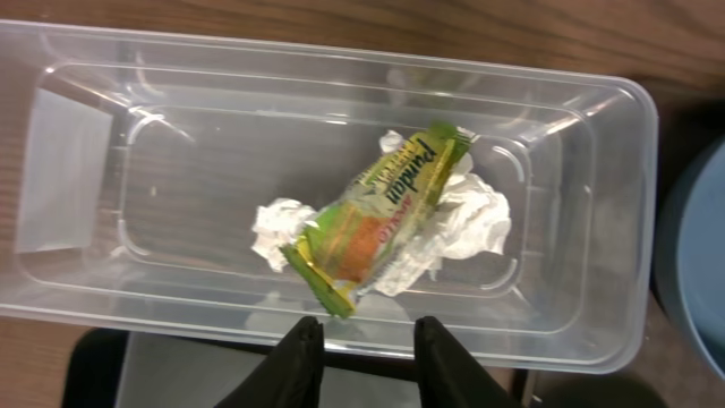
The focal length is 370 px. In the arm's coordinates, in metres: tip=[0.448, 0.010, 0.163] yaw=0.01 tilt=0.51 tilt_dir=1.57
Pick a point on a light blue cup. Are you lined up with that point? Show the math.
Light blue cup: at (683, 305)
Going straight down, the gripper lands at: (361, 274)
Gap right in the image ≈ 0.188 m
Gap up in the image ≈ -0.016 m
Image right, in the arm's axes = (cos(yaw), sin(yaw)) = (cos(0.01), sin(0.01)) = (1.000, 0.010)
Image up, in the arm's axes = (-sin(yaw), cos(yaw)) = (-0.010, 1.000)
Move = gap right · image right + gap up · image up = 0.188 · (1.000, 0.010) + (-0.016) · (-0.010, 1.000) = (0.188, -0.014) m
Goal = tip + move = (0.448, 0.010) + (0.188, -0.014) = (0.636, -0.004) m
Distance to move = √(0.188² + (-0.014)²) = 0.189 m
Lined up (within 0.02 m)? 0.189 ≥ 0.02, so no
